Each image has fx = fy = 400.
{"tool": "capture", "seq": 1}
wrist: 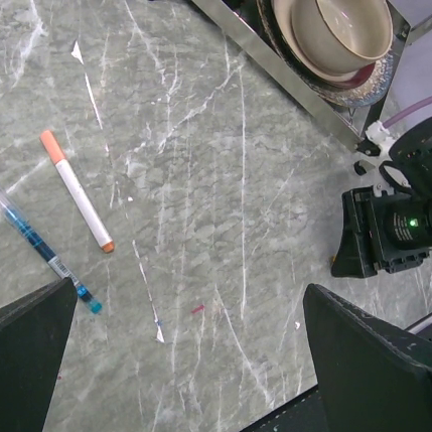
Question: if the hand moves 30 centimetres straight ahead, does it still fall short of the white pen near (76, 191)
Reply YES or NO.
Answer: NO

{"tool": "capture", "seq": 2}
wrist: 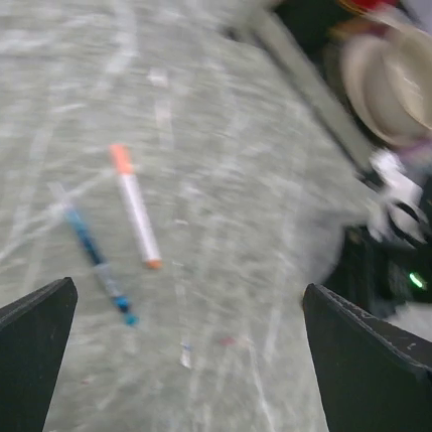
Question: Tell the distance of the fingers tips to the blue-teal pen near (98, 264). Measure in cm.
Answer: 21.7 centimetres from the fingertips.

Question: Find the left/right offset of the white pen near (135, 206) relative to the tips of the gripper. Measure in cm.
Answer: That's 6.2 centimetres to the left.

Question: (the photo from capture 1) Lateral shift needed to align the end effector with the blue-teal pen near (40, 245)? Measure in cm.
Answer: Just about 13.4 centimetres to the left.

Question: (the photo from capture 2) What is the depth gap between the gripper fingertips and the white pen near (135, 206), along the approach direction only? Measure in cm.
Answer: 18.3 centimetres more.

